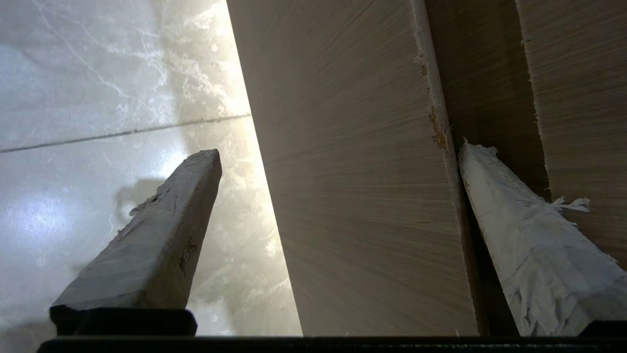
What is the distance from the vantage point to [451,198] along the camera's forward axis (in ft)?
0.376

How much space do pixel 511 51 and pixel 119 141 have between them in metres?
0.519

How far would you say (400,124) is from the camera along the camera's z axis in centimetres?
13.1

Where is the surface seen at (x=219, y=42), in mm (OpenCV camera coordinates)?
(-163, -231, 537)

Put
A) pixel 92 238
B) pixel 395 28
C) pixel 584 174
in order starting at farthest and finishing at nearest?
pixel 92 238 > pixel 395 28 > pixel 584 174

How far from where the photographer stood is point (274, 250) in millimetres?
559

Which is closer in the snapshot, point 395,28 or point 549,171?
point 549,171

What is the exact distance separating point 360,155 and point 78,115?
0.478 metres

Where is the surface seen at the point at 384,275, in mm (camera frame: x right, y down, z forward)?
(36, 50, 162)

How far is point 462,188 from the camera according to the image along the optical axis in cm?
11.7

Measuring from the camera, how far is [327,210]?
0.670 ft

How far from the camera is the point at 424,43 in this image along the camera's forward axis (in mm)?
119

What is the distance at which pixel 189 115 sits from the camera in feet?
1.684

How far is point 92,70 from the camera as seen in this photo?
0.463 m

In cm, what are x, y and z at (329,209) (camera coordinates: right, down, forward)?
(0.9, 2.0, 20.2)

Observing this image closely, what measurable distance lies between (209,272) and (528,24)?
0.527 meters

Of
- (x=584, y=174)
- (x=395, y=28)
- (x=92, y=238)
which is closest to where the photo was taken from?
(x=584, y=174)

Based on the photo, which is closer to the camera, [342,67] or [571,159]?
[571,159]

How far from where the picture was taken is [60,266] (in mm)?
436

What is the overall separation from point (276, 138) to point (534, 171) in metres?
0.200

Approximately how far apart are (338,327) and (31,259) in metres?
0.446

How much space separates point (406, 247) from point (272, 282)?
0.456 m
